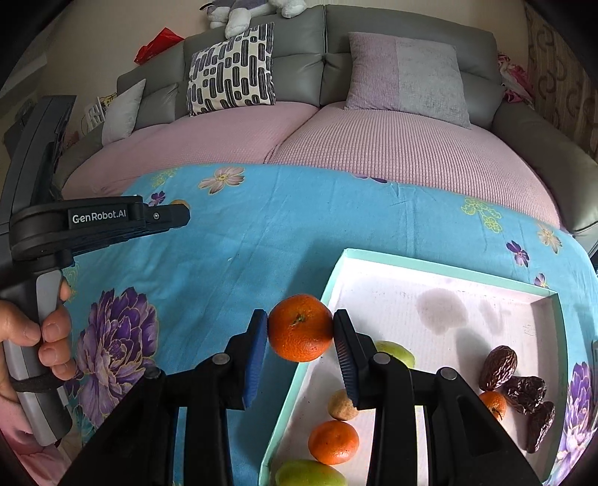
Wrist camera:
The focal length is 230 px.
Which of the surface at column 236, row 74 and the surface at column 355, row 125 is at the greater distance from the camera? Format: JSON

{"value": "surface at column 236, row 74"}

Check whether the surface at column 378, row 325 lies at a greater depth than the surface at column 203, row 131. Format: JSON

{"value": false}

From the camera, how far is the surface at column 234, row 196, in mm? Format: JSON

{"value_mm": 337}

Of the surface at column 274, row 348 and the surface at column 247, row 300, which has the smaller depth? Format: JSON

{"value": "surface at column 274, row 348"}

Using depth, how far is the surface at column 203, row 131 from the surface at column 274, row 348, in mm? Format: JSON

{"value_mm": 698}

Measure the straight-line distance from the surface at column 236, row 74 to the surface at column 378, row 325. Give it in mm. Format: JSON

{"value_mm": 896}

